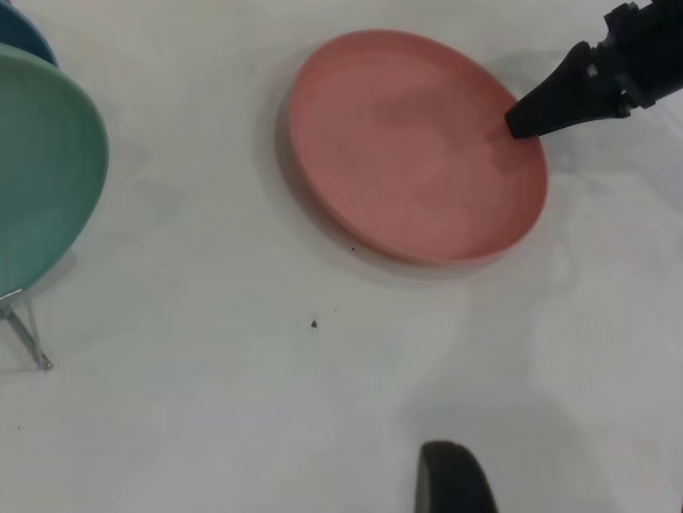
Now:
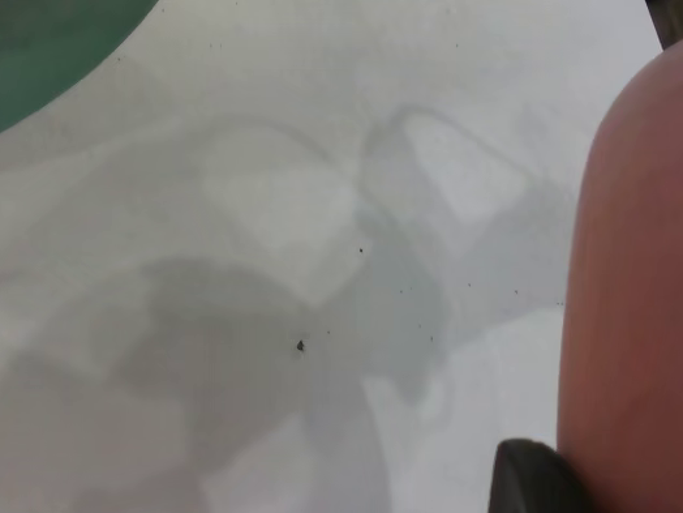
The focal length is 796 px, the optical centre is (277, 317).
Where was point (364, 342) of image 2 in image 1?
[372, 312]
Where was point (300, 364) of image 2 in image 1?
[320, 338]
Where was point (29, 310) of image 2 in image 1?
[122, 343]
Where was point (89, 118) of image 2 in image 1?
[138, 222]
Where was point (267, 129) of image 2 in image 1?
[265, 189]
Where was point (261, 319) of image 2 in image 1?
[283, 314]
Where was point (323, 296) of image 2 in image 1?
[331, 288]
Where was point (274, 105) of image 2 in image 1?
[267, 172]
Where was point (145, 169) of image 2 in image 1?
[180, 241]
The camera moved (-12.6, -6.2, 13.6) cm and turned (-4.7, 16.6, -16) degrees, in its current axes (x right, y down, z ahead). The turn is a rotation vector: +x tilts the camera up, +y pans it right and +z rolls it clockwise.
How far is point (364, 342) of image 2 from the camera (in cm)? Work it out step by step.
In image 1: (372, 312)
Lens distortion: small
Corrected for the turn = (372, 312) rotated by (4.7, -16.6, 16) degrees = (149, 241)
Shift in x = 149 - 364 = -215 px
Pixels from centre = 149 - 277 = -128 px
Depth = (focal length * move right - pixels from centre * move ahead) / shift = (796 * (-12.6) - (-128) * 13.6) / (-215) = (-10029.6 - (-1740.8)) / (-215) = -8288.8 / (-215) = 38.6 cm
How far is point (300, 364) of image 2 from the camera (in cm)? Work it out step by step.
In image 1: (320, 338)
Lens distortion: small
Corrected for the turn = (320, 338) rotated by (4.7, -16.6, 16) degrees = (90, 251)
Shift in x = 90 - 300 = -210 px
Pixels from centre = 90 - 277 = -187 px
Depth = (focal length * move right - pixels from centre * move ahead) / shift = (796 * (-12.6) - (-187) * 13.6) / (-210) = (-10029.6 - (-2543.2)) / (-210) = -7486.4 / (-210) = 35.6 cm
